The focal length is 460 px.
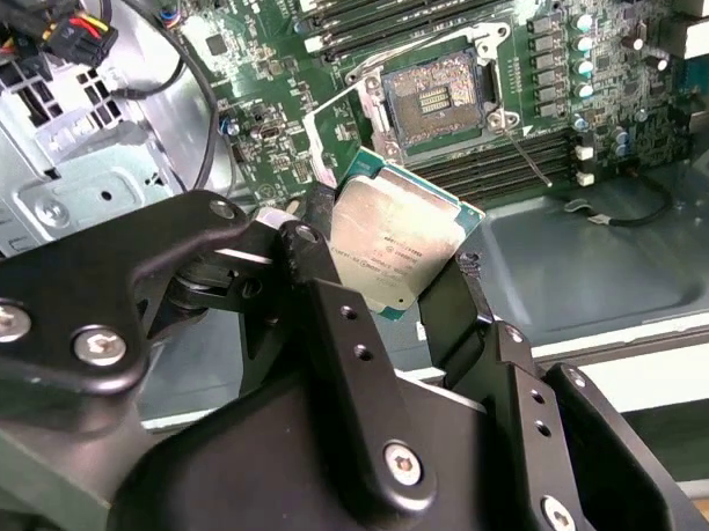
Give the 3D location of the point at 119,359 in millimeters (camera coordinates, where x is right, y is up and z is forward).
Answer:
(-32, -13, 62)

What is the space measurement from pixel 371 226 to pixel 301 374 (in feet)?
0.239

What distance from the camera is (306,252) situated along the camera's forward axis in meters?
0.106

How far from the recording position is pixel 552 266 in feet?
0.924

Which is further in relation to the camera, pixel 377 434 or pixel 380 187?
pixel 380 187

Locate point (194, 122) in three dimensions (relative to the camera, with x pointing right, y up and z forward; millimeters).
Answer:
(-114, 102, 324)

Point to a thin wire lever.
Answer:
(533, 166)

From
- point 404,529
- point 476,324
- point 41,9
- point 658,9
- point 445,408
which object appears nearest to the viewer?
point 404,529

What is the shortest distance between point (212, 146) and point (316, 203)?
17.1 cm

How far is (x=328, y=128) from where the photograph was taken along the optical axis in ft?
1.019

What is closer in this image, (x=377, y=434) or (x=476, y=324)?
(x=377, y=434)

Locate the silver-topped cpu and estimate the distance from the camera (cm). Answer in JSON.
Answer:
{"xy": [392, 246], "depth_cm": 14.7}

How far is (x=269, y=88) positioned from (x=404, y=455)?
27.8 centimetres

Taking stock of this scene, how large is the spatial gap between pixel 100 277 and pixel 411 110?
0.859 feet

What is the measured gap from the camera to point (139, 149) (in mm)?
237

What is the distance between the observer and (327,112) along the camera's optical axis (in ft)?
0.998

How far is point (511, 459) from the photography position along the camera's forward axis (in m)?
0.077

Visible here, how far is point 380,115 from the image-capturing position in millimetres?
297

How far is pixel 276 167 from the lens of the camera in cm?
32.8
